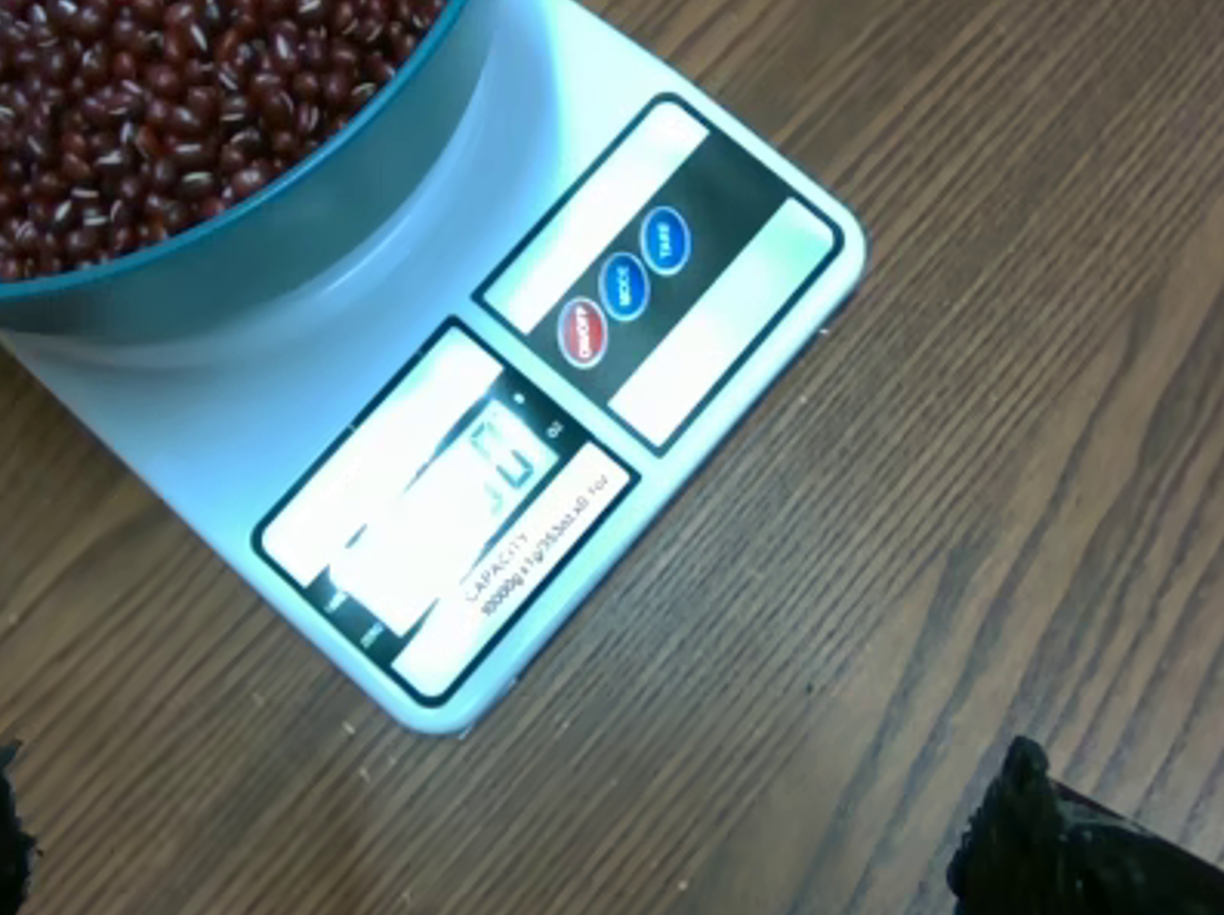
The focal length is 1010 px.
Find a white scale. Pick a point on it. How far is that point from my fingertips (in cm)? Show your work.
Where the fingertips would meet: at (502, 819), depth ≈ 9.5 cm
White scale: at (423, 442), depth ≈ 22.1 cm
Forward = object depth - fingertip depth = 22.1 - 9.5 = 12.6 cm
Right of the fingertips ≈ -1.9 cm
Down from the fingertips ≈ -3.9 cm
Total distance = sqrt(forward^2 + right^2 + down^2) = sqrt(12.6^2 + (-1.9)^2 + (-3.9)^2) = 13.3 cm
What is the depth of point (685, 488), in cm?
23.2
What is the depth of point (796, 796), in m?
0.214
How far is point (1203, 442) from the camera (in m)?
0.224
